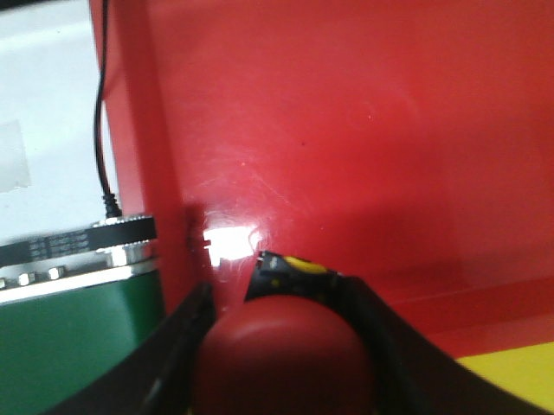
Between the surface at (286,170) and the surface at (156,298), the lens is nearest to the surface at (156,298).
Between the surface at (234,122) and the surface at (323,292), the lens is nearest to the surface at (323,292).
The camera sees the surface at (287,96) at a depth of 0.246 meters.
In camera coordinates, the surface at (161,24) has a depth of 0.252 meters.
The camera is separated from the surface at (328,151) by 0.244 meters.
